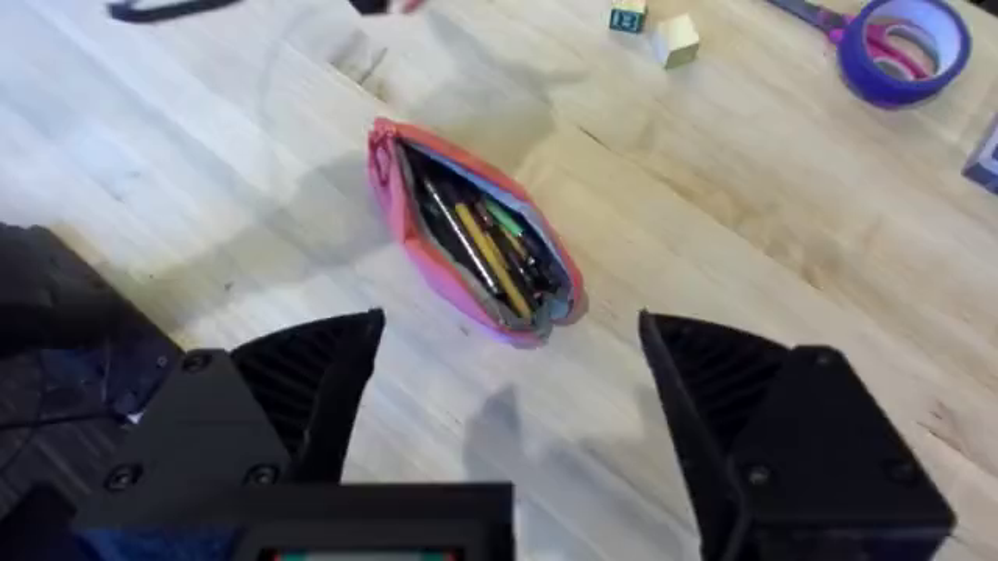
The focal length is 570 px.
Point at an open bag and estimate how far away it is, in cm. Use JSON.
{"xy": [468, 236], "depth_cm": 46.1}
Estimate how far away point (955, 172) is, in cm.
49.2
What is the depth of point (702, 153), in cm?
51.1
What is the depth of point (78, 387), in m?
0.49
